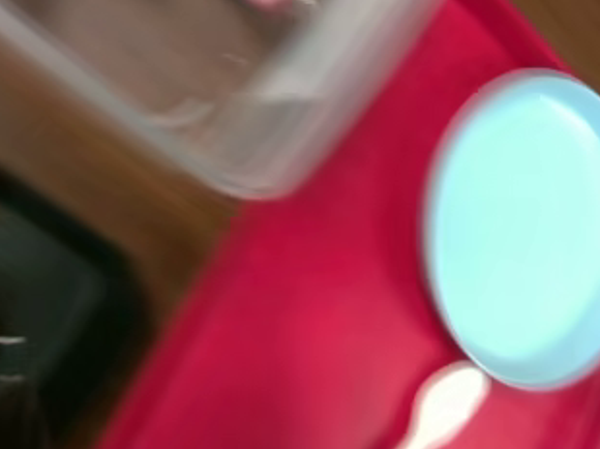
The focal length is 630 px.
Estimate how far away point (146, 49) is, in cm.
27.5
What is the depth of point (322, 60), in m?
0.243
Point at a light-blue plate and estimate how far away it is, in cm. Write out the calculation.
Pixel: (537, 215)
Edges: (538, 70), (538, 388)
Apparent span = 388 - 70 = 318 px
Real span ≈ 19.0 cm
Distance = focal length * real span / apparent span = 630 * 19.0 / 318 = 37.6 cm
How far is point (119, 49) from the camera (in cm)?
26.9
